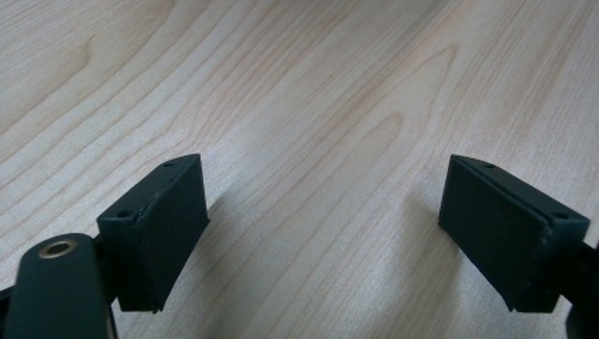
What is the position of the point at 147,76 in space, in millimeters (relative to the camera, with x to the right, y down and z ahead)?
(-64, -39, 129)

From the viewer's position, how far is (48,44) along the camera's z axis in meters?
0.137

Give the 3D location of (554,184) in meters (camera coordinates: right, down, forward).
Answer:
(0.090, 0.005, 0.107)

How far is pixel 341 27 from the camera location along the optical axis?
0.142 m

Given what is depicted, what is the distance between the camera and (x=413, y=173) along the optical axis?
0.109 m

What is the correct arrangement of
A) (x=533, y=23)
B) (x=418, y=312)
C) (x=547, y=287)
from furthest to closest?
1. (x=533, y=23)
2. (x=418, y=312)
3. (x=547, y=287)

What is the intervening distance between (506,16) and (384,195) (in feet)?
0.381

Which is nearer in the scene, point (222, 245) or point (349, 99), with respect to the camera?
point (222, 245)

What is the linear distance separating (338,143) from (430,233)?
0.044m

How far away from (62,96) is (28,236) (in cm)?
5.8

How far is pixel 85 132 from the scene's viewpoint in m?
0.117

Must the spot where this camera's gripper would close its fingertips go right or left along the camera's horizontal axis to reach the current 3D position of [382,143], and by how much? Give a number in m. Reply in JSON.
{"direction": "right", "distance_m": 0.021}

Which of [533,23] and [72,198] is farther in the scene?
[533,23]

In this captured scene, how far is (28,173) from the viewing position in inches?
4.31

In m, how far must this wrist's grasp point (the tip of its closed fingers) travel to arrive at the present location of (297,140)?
0.021

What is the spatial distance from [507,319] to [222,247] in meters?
0.088

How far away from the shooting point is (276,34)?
14.0 centimetres

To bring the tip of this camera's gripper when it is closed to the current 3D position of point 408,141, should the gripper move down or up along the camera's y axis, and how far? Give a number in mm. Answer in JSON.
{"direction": "up", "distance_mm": 18}

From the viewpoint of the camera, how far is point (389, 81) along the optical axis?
128mm

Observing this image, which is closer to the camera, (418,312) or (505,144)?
(418,312)

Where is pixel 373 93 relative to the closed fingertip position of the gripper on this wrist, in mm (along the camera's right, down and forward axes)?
(21, -38, 11)

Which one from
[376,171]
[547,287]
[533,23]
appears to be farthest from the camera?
[533,23]

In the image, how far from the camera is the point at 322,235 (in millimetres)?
99

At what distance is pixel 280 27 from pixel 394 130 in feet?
0.238

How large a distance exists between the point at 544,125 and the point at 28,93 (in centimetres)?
20.7

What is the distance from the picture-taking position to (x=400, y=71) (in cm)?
13.0

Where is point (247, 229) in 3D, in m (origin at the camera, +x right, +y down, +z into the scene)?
(-0.017, 0.020, 0.100)
